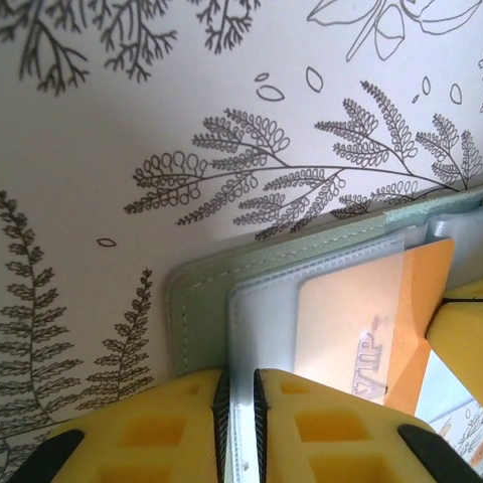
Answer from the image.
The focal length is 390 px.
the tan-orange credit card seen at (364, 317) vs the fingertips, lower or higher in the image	higher
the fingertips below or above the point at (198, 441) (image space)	above
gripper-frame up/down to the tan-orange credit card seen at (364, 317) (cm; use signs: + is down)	-0.7
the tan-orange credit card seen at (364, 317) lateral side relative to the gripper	right
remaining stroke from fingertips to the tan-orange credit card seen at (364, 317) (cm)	1.7
